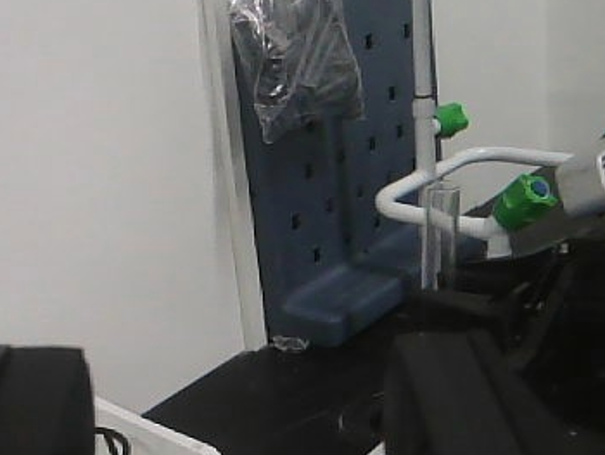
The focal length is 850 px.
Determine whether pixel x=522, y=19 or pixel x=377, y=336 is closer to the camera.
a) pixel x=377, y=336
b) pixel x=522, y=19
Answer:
a)
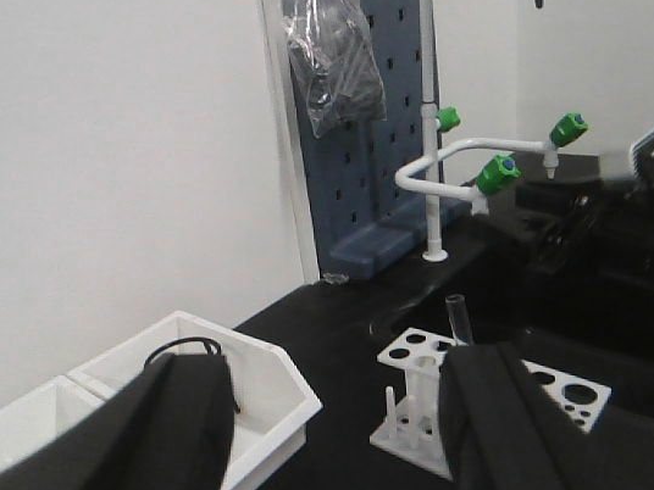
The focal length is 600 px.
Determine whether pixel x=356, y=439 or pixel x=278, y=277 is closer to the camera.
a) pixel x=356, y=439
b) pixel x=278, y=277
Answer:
a)
